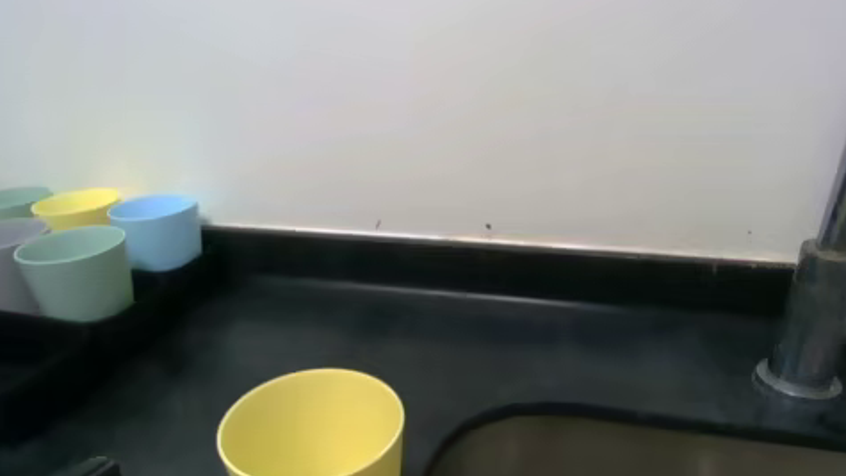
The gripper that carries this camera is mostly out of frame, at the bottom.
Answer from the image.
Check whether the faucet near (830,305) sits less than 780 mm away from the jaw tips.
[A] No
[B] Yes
[B]
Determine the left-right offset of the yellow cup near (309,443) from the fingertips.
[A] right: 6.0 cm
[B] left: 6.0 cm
[B]
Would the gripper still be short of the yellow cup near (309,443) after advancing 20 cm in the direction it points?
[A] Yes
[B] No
[B]
